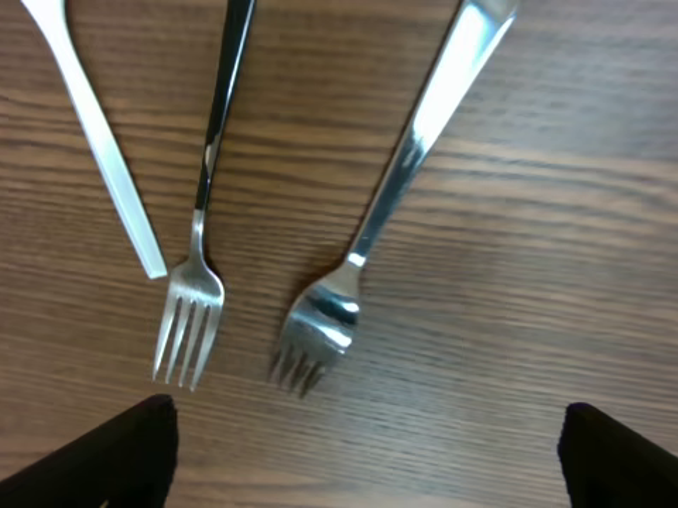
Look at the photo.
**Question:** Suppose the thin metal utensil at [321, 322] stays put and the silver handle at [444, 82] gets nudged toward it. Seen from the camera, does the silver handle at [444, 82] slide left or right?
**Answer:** left

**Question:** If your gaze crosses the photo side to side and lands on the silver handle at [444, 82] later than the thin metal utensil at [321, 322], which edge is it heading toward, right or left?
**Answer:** right

